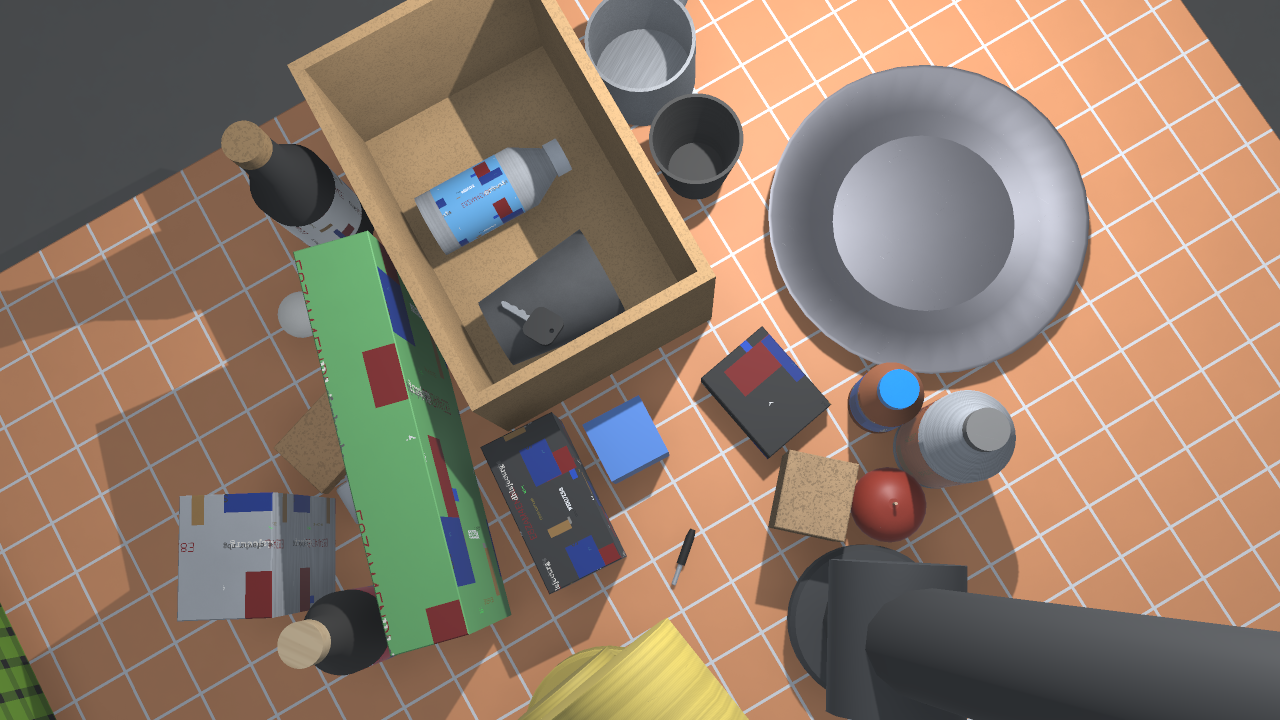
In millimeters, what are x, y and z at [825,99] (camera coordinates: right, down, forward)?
(160, -225, 1015)

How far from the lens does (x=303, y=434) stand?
0.993 meters

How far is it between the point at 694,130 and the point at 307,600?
50.2cm

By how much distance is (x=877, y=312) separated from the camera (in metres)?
1.002

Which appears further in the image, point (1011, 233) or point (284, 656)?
point (1011, 233)

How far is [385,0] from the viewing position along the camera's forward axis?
2.044 metres

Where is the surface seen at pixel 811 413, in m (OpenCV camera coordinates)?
(0.142, 0.044, 0.970)

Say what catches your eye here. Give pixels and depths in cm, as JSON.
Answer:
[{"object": "bottle", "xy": [885, 398], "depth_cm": 89.1}]

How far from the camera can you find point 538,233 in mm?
1029

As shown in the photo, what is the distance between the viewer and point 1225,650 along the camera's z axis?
0.469 m

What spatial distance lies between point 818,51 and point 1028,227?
0.788 feet

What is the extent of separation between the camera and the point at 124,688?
3.246 ft

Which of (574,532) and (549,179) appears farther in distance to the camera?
(549,179)

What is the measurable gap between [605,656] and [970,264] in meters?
0.454

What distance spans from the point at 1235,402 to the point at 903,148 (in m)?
0.350

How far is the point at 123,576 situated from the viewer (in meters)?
1.003

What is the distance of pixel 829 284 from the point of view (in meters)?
1.004

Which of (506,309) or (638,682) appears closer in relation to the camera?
(638,682)
